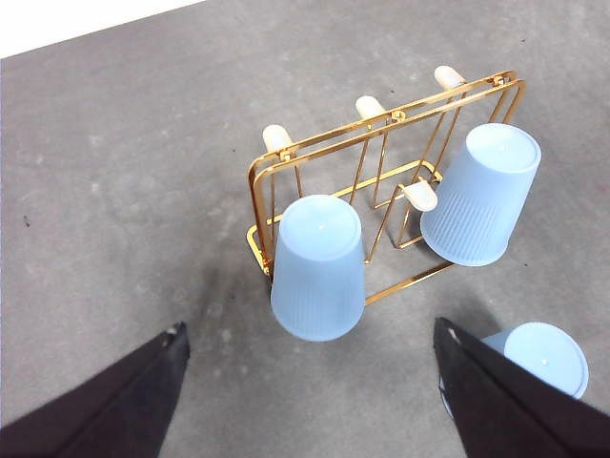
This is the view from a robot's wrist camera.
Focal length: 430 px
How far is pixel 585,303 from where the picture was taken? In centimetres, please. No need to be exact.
43
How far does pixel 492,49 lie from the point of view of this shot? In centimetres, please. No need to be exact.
62
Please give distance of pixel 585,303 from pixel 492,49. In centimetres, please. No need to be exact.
38
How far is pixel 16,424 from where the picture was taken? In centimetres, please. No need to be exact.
8
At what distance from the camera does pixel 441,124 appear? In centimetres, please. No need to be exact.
55
